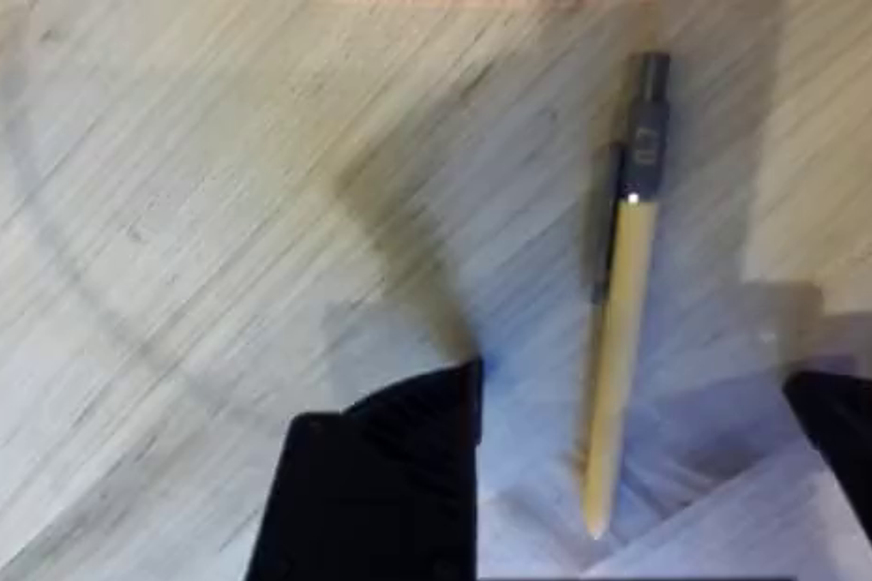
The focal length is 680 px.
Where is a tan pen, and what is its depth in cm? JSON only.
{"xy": [642, 175], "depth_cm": 17.0}
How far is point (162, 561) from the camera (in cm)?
23.8
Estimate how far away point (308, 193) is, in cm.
18.1
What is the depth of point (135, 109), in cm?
17.2
